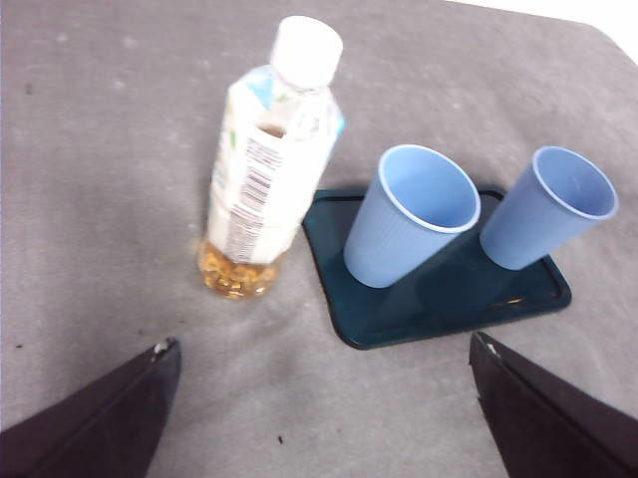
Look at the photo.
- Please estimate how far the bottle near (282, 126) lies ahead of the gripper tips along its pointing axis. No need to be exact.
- 0.13m in the pointing direction.
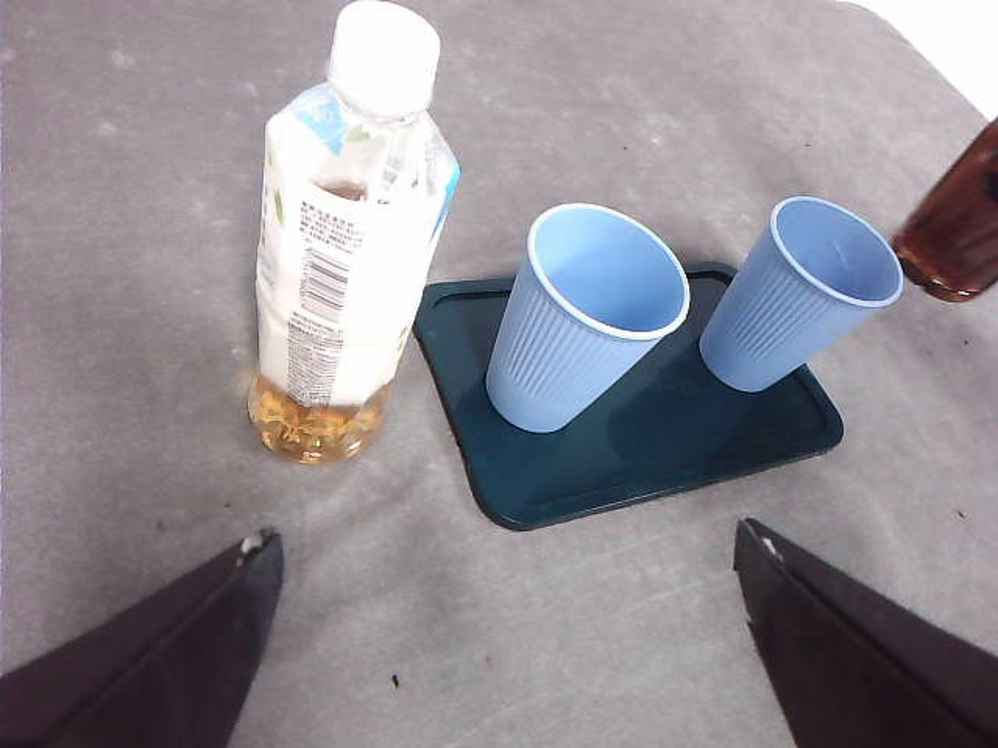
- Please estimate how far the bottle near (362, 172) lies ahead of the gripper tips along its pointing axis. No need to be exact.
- 0.13m in the pointing direction.
